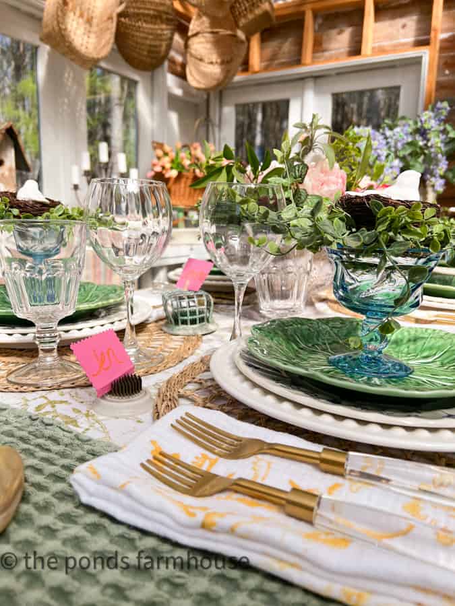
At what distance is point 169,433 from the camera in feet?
1.26

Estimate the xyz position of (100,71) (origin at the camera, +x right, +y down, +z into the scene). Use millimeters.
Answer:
(-794, -1443, 2846)

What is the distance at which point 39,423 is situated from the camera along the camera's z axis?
17.8 inches

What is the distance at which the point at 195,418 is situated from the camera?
1.33 feet

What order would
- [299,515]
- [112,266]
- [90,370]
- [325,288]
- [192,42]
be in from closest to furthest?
[299,515] < [90,370] < [112,266] < [325,288] < [192,42]

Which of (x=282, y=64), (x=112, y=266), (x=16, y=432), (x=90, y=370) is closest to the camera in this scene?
(x=16, y=432)

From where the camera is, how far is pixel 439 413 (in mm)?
409

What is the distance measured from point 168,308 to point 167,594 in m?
0.60

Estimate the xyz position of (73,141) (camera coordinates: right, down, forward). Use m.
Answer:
(-0.90, -0.94, 2.67)

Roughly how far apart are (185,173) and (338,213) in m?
2.15

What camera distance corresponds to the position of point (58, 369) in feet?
1.99

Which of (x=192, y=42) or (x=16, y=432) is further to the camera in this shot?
(x=192, y=42)

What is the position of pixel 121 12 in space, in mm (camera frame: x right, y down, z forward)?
(-557, -1532, 2404)

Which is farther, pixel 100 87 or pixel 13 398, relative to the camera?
pixel 100 87

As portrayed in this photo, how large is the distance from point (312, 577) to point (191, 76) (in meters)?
3.11

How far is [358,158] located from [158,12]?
1.95 m

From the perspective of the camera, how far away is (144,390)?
0.53 m

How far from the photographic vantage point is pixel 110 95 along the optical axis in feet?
9.67

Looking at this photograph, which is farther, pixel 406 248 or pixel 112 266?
pixel 112 266

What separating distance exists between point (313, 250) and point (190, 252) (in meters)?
1.94

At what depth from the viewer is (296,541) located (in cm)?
26

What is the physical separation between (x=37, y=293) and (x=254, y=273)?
302 mm

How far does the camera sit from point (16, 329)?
0.68 metres
